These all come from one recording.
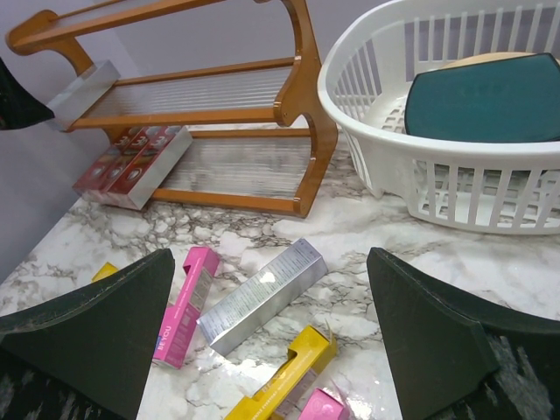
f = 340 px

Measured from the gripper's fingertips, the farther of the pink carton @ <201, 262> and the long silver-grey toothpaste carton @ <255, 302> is the pink carton.
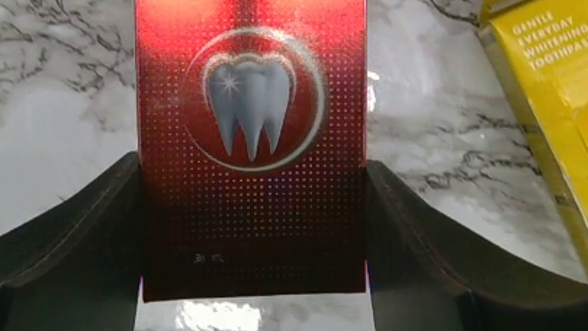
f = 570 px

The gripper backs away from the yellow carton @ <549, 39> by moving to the left.
